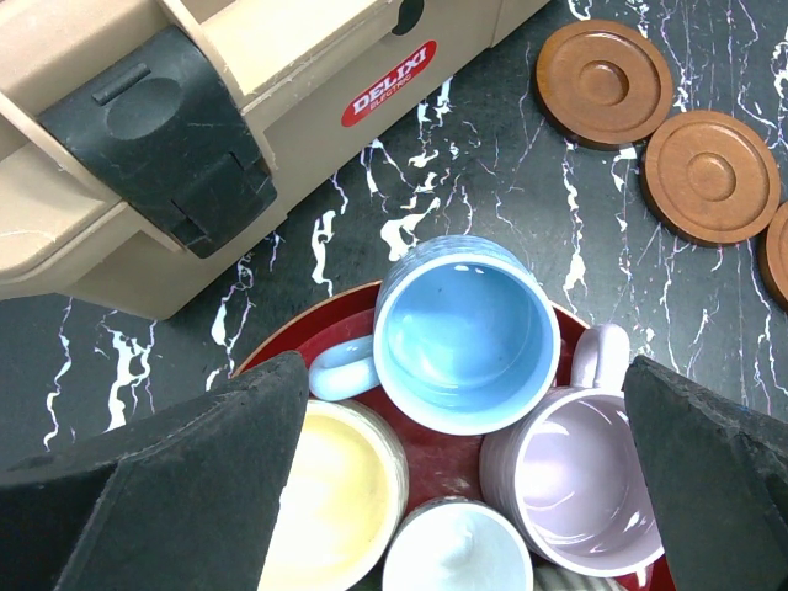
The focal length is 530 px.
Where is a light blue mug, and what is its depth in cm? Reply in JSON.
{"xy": [458, 353], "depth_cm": 32.4}
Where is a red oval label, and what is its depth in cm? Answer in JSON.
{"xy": [411, 67], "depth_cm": 32.6}
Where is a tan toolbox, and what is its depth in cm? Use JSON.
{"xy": [111, 214], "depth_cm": 17.5}
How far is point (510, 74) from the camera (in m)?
0.411
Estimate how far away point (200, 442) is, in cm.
9.0
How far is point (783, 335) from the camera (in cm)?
38.8
